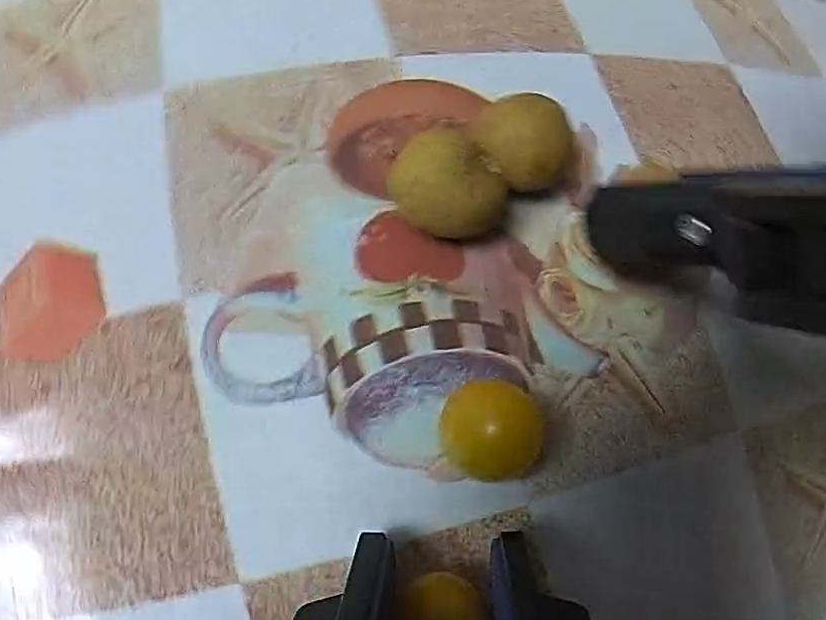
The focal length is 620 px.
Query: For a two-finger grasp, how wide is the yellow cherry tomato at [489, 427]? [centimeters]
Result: 2.2
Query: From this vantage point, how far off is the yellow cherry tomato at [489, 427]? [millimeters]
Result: 123
